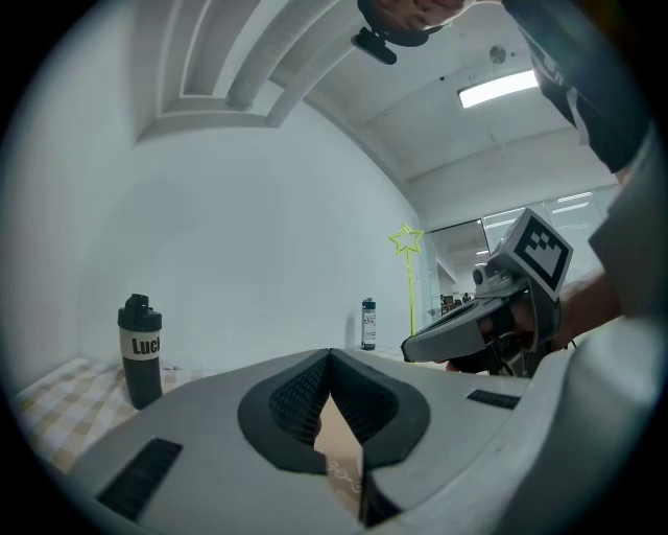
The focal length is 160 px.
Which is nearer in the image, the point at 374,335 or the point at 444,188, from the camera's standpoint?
the point at 374,335

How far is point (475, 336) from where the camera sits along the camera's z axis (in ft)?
0.324

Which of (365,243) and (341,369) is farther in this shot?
(365,243)

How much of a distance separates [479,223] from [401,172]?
1.658m

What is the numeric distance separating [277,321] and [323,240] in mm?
429

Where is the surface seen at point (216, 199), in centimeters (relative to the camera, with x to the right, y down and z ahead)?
(-41.6, -24.0, 44.7)

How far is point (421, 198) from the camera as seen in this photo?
8.578 feet

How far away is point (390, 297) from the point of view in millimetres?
1167

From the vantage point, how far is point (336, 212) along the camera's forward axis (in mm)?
875

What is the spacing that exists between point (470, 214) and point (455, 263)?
1594 mm

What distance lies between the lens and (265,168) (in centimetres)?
59.7

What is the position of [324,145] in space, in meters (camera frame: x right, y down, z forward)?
(-0.078, -0.831, 0.914)

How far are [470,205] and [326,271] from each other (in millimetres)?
2906

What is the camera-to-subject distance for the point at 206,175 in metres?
0.421

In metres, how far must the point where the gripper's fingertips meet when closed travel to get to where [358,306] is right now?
0.796

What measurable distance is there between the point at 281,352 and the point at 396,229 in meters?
1.418

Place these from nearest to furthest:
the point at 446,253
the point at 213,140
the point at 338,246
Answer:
1. the point at 213,140
2. the point at 338,246
3. the point at 446,253

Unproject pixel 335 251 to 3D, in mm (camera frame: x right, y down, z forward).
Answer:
(0, -85, 820)

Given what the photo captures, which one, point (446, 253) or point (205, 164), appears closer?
point (205, 164)

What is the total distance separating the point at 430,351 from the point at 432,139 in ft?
10.221

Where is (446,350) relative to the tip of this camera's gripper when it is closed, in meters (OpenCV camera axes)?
(0.090, 0.021, 0.003)

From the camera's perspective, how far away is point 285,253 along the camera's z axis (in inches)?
24.14

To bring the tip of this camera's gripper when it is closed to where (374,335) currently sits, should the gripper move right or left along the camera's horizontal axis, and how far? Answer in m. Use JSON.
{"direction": "right", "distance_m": 0.188}

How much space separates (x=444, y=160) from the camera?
2.168 meters

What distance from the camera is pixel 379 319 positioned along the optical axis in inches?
39.57

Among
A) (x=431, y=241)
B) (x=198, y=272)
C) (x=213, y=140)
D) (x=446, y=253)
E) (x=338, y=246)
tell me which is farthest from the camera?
(x=446, y=253)

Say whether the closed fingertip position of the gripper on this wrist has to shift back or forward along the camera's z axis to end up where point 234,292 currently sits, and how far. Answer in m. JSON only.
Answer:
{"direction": "forward", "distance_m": 0.348}
